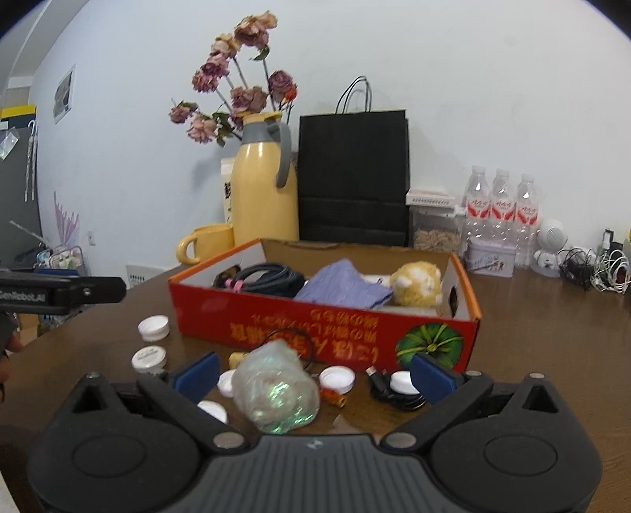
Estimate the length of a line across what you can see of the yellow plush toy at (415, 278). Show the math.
Physical span ~ 5.0 cm
Endpoints: (414, 308), (416, 261)
Span in the image = sqrt((416 - 414)**2 + (308 - 261)**2) = 47 px
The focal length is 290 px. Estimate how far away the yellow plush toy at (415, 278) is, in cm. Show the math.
Distance = focal length * physical span / span in the image = 290 * 5.0 / 47 = 30.9 cm
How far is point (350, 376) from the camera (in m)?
0.252
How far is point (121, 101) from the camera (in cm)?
89.8
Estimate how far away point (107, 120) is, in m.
0.963
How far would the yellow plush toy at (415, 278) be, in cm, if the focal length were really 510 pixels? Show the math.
Distance = focal length * physical span / span in the image = 510 * 5.0 / 47 = 54.3 cm
